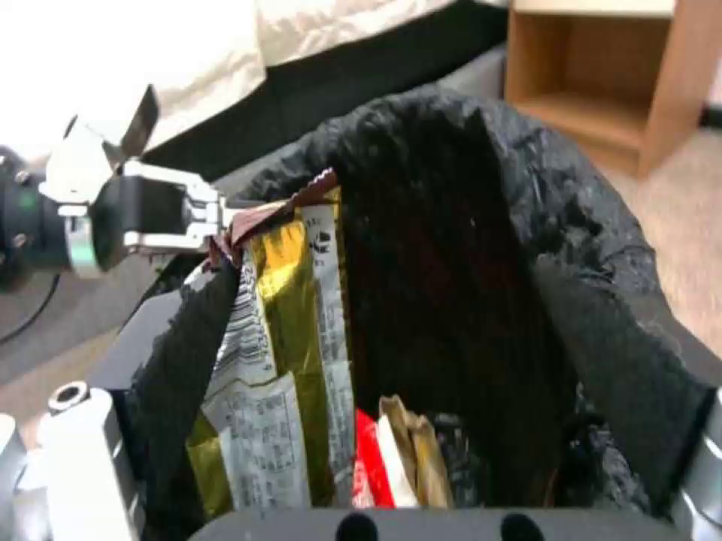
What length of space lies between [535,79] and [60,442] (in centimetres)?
131.4

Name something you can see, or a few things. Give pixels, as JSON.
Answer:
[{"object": "wrapper", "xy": [289, 339]}]

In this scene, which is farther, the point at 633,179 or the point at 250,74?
the point at 633,179

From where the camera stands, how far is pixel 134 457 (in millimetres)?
72

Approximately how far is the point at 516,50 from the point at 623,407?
1.152m

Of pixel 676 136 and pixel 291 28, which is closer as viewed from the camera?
pixel 291 28

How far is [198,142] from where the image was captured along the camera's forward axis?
711 mm

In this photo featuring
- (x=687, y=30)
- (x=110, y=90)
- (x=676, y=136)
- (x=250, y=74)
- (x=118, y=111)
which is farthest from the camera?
(x=676, y=136)

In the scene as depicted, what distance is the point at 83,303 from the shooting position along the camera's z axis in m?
0.726

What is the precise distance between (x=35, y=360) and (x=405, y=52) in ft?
3.066

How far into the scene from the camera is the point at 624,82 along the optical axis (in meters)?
1.085

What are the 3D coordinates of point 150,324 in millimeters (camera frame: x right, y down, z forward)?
(-49, 9, 85)

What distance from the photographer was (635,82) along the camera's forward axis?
106.1 cm

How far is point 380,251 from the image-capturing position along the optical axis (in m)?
0.306

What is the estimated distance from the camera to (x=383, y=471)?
0.953ft

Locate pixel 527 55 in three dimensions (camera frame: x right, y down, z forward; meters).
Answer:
(0.490, -0.483, 1.084)

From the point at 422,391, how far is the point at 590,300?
0.276 meters

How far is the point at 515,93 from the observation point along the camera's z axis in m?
1.106
